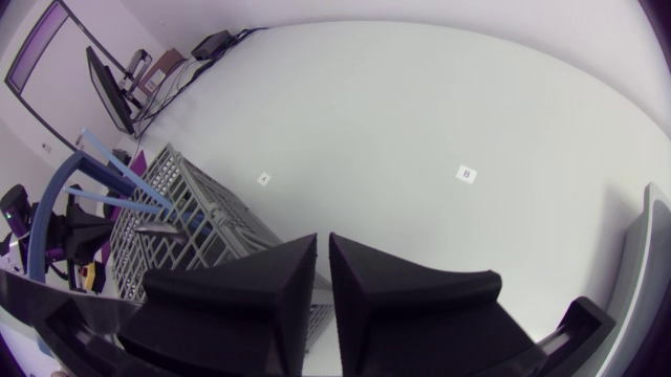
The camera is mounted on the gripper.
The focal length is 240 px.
[INFO] pixel (240, 303) distance to camera (metres): 0.035
[INFO] pixel (274, 9) z distance from camera (metres): 0.558
[INFO] direct distance pixel (274, 9)–pixel (382, 112) (metres): 0.542
[INFO] camera range to pixel (174, 26) (metres): 1.098
